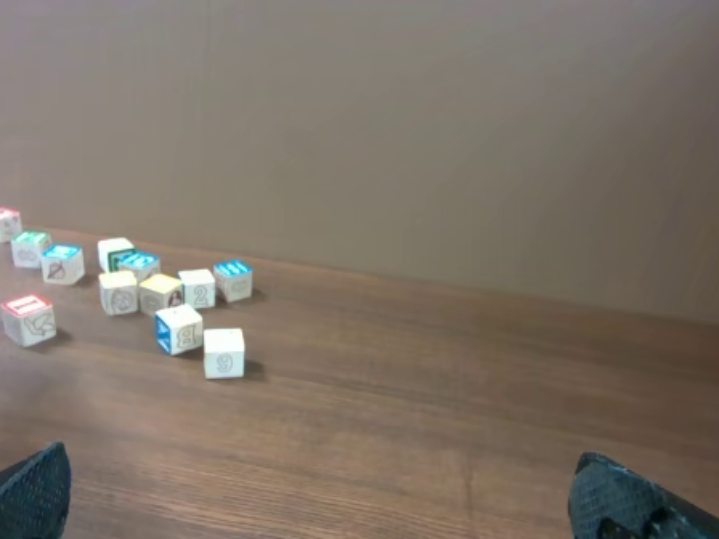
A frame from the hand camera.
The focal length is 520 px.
- lateral gap from the jaws to the small wooden letter cube near (199, 281) (centimeters; positive means left): +12.0
- forward reach from the jaw tips to the small wooden letter cube near (199, 281) (centimeters): 39.0
